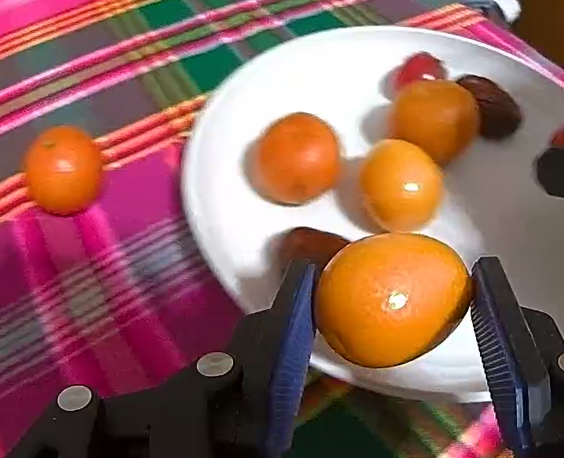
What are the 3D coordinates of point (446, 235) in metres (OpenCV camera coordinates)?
(0.065, 0.004, 0.186)

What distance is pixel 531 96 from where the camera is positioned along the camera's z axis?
219 millimetres

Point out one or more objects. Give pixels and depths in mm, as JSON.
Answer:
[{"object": "lone orange", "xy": [63, 168], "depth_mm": 176}]

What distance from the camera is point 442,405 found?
15.1 centimetres

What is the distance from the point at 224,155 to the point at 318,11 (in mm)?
155

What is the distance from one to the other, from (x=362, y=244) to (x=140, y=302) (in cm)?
10.0

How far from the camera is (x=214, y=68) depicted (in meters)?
0.25

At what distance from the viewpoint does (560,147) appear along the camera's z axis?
139 mm

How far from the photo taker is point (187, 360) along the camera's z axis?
6.38 inches

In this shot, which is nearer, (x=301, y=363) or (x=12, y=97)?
(x=301, y=363)

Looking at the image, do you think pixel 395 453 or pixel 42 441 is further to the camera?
pixel 395 453

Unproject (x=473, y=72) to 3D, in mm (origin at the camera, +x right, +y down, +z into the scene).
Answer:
(100, -82, 231)

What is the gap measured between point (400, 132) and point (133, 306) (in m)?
0.13

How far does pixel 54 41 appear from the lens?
10.67 inches

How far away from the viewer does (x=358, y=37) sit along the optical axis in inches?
9.13

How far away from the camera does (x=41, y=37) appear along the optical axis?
0.28 meters

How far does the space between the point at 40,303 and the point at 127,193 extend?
0.203ft

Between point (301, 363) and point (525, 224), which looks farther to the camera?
point (525, 224)
